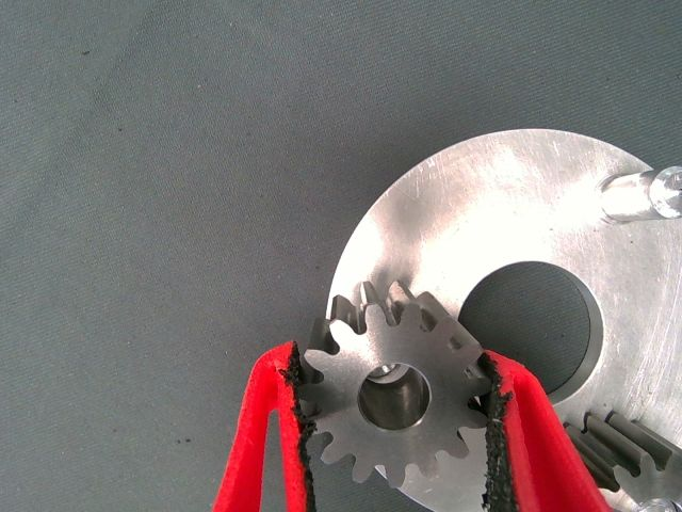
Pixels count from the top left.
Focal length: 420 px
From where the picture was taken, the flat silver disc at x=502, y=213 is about 13.3 cm away.
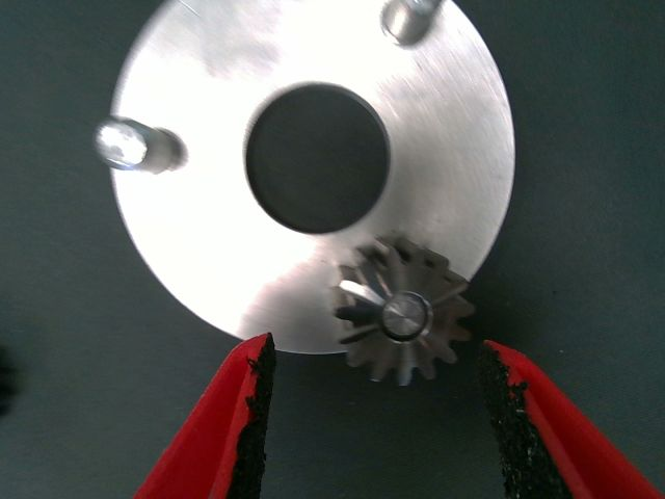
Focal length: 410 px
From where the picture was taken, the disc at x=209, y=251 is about 13.7 cm away.
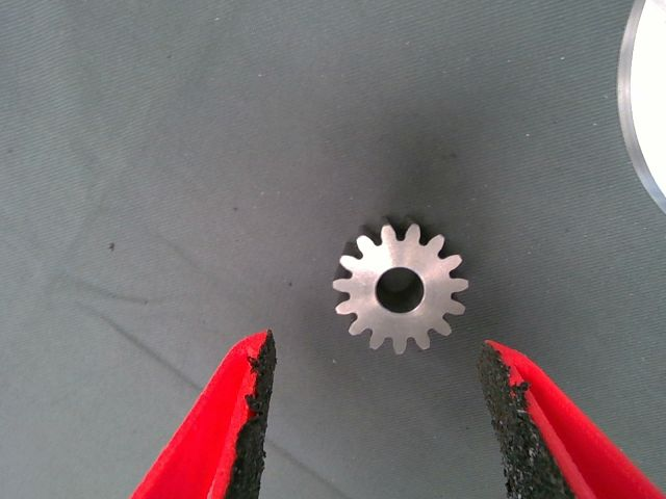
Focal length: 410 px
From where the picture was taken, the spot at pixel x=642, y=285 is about 14.4 cm away.
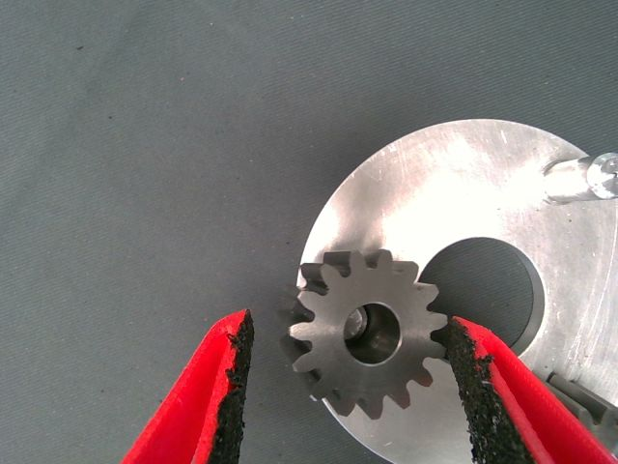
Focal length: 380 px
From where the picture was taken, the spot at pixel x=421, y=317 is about 9.1 cm away.
